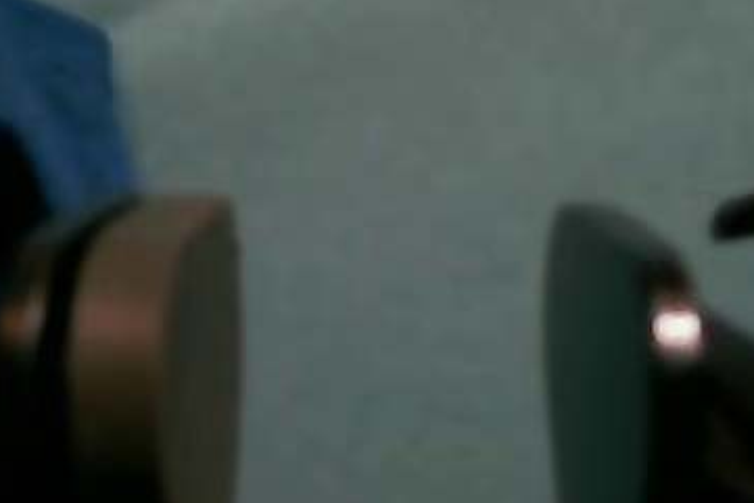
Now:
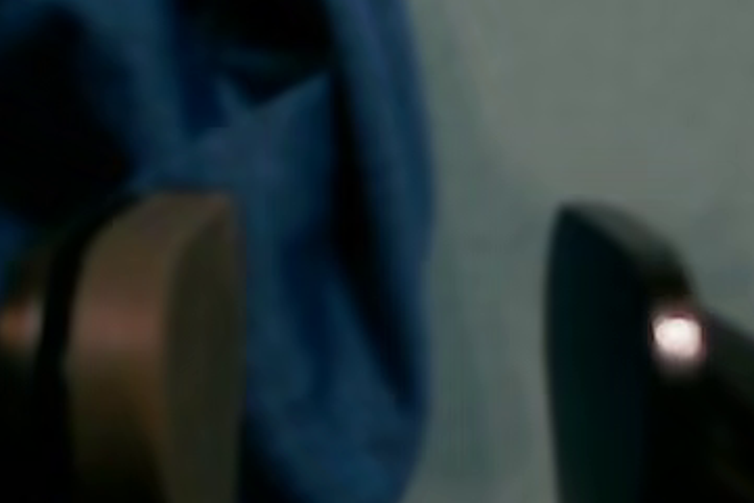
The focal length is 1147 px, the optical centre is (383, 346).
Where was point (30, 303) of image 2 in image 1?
on the gripper
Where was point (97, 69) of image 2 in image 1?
out of view
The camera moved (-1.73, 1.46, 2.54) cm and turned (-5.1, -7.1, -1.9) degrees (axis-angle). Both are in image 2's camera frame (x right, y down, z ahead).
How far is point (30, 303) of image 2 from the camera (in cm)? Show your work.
Same point in image 1: it moves with the camera, so can't triangulate
Estimated depth: about 8.6 cm
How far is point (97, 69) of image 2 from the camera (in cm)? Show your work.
Same point in image 1: out of view, so can't triangulate
Estimated depth: about 15.7 cm
